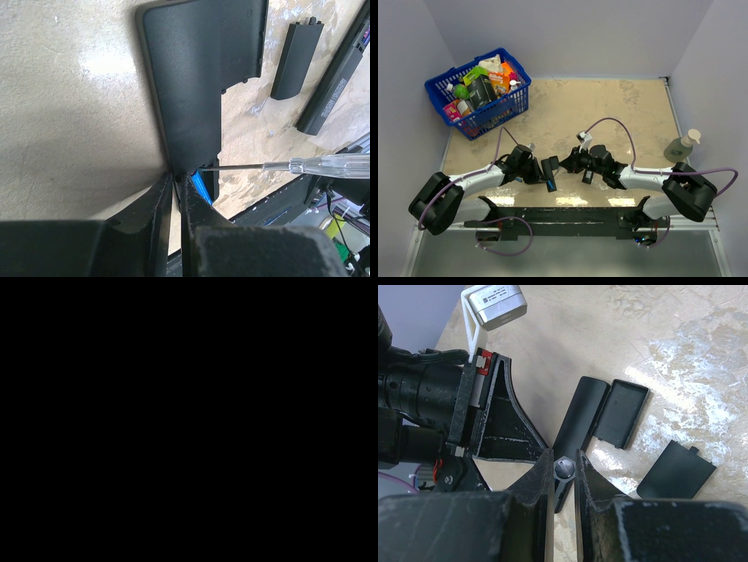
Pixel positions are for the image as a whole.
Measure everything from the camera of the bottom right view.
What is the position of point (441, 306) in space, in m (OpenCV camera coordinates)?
(-0.294, -0.281, 0.524)

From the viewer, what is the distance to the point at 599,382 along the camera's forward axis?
23.5 cm

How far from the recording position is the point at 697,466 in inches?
6.84

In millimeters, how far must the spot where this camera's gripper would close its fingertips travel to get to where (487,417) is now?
91

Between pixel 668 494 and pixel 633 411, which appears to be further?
pixel 633 411

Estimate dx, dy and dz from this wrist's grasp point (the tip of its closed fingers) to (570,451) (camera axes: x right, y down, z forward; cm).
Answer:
(0.4, 0.7, 9.2)

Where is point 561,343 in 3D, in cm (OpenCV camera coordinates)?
(-0.9, -10.8, 29.4)

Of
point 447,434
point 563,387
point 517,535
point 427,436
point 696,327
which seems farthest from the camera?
point 447,434

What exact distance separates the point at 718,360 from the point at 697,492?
0.11 m

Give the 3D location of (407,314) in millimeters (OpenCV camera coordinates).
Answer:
(-353, -249, 495)

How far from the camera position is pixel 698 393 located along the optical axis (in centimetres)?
18.9

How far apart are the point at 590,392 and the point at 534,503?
7.57 inches

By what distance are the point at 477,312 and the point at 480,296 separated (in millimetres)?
13

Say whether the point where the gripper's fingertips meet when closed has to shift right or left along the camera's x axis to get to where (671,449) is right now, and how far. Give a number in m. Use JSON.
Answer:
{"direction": "right", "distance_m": 0.088}

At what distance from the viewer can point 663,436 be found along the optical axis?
0.653 feet

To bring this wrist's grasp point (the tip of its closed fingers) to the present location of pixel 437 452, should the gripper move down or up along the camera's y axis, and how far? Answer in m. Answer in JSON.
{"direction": "down", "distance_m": 0.026}

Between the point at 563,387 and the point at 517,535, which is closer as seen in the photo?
the point at 517,535

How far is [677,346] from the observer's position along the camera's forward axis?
8.13 inches

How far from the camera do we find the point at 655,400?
0.21m

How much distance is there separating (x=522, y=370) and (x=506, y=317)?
14.0 cm

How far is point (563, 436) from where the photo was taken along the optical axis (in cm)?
25.2

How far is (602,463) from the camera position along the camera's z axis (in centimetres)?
22.8

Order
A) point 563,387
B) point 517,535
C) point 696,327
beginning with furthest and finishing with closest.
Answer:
point 563,387 → point 696,327 → point 517,535

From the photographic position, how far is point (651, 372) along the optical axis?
0.22 meters

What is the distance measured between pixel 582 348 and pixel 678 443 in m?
0.15

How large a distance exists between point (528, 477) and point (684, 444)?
147 millimetres
